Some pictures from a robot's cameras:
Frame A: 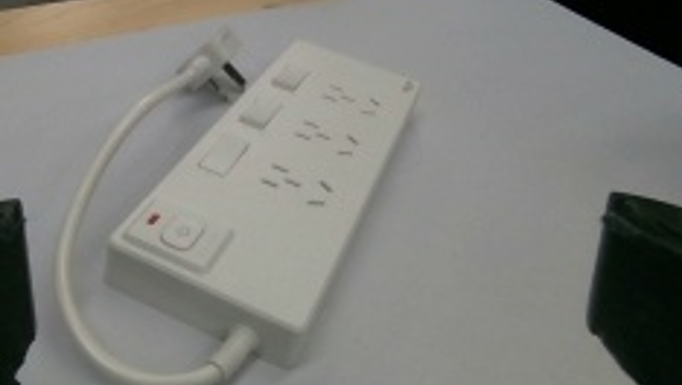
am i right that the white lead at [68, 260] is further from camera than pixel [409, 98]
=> no
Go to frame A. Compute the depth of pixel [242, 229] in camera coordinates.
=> 26.5 centimetres
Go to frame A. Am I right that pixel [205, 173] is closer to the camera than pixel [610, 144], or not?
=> yes
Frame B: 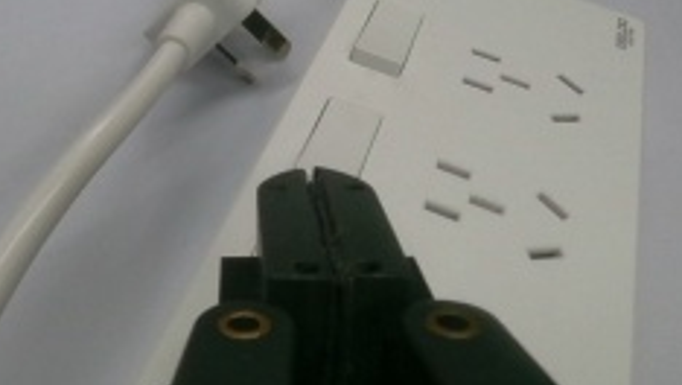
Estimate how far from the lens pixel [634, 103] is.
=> 18.0 centimetres
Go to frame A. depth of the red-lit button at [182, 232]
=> 25.1 centimetres
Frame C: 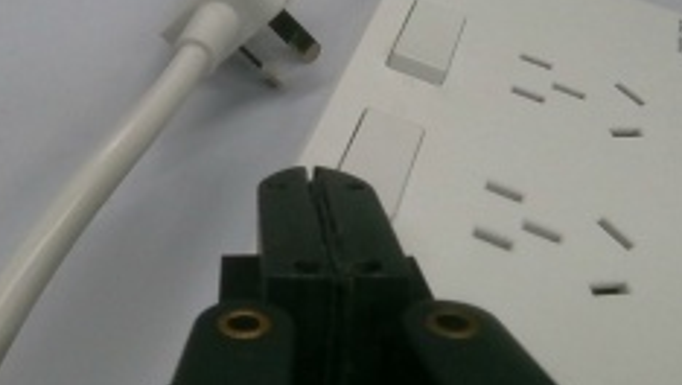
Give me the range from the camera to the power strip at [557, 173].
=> 14.4 centimetres
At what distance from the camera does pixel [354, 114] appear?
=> 14.1 centimetres
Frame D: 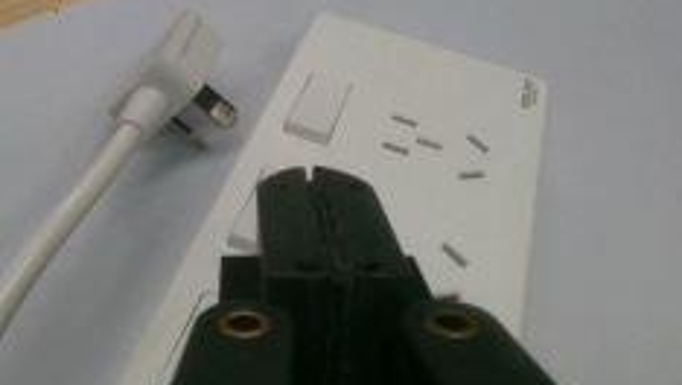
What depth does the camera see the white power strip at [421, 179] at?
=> 18.9 centimetres
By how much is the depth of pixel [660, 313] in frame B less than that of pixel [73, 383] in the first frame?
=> 4.6 centimetres
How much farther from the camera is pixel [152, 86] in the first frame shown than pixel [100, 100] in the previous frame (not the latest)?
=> 21.0 centimetres
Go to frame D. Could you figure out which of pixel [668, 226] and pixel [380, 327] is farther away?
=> pixel [668, 226]
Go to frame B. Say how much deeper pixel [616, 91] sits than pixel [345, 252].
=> 9.8 centimetres
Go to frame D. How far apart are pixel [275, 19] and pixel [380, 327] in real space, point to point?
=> 20.6 centimetres
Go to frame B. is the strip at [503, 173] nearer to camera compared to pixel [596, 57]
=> yes
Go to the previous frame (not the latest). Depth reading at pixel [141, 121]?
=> 11.3 centimetres
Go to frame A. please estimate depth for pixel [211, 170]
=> 28.6 centimetres
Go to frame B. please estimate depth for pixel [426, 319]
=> 7.5 centimetres
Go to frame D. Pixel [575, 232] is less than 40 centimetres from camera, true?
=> yes
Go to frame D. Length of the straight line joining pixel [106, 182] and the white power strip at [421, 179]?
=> 8.9 centimetres
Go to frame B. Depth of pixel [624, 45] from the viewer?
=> 19.5 centimetres
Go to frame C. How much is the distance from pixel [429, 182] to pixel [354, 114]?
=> 2.2 centimetres
